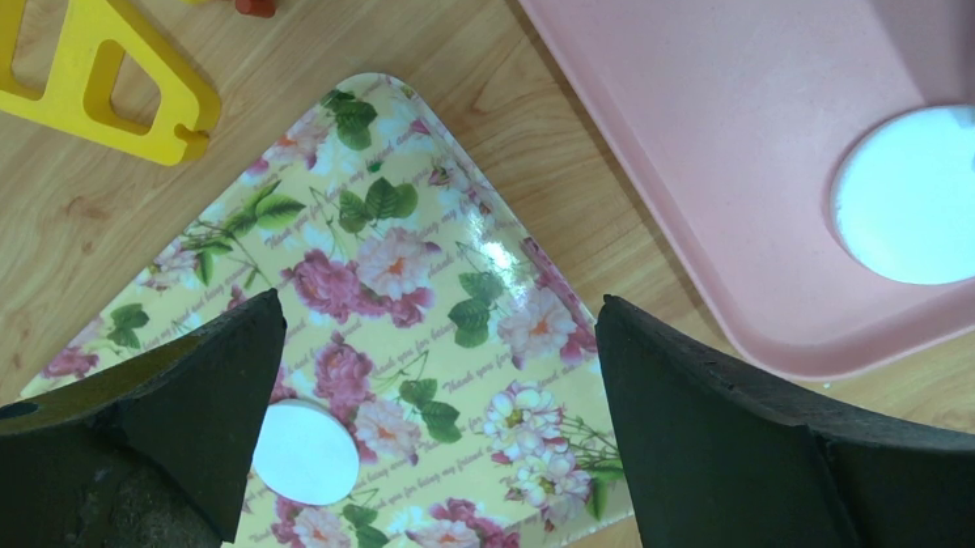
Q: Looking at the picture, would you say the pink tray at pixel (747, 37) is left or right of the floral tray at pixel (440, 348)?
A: Right.
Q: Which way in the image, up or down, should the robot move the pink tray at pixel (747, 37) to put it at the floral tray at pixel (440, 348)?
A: Down.
